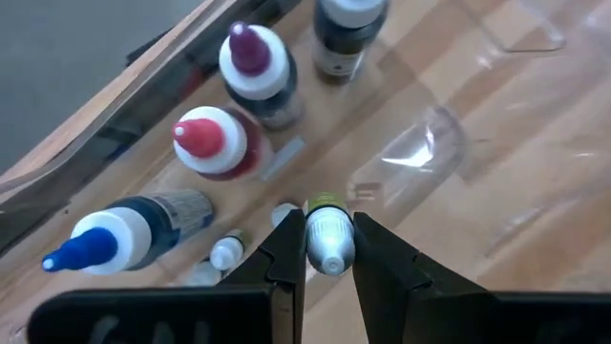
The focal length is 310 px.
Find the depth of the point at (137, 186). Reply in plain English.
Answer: 0.224 meters or so.
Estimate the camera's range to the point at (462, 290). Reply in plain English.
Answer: The depth is 0.058 meters.
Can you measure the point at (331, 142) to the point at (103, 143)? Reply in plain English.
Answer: Roughly 0.156 meters in a straight line.
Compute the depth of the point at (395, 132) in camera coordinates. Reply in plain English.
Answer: Its depth is about 0.222 meters.
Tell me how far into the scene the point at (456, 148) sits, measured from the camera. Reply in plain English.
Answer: It's 0.222 meters away.
